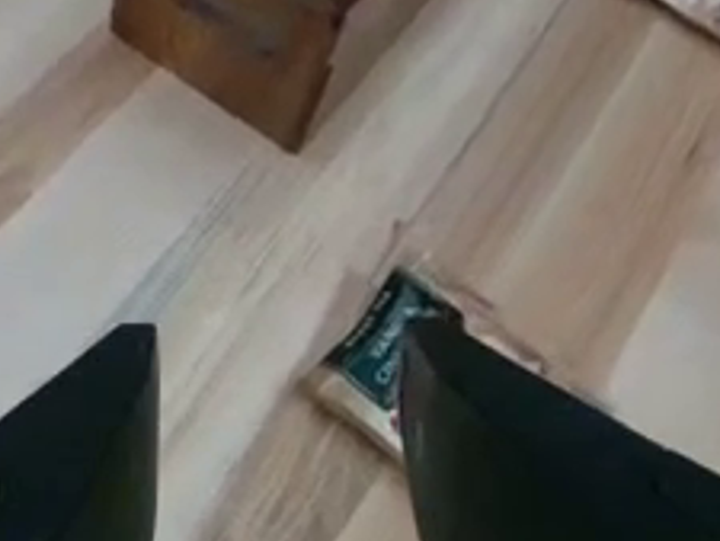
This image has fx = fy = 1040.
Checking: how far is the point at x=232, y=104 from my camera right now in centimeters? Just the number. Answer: 33.8
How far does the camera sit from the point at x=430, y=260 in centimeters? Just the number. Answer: 33.7
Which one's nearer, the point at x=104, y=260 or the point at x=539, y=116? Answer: point at x=104, y=260
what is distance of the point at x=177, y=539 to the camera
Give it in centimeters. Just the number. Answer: 27.6
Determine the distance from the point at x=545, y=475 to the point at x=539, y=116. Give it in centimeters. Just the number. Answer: 31.3
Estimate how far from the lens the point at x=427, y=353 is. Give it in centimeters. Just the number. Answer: 10.1
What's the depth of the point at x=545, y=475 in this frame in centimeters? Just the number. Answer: 7.5
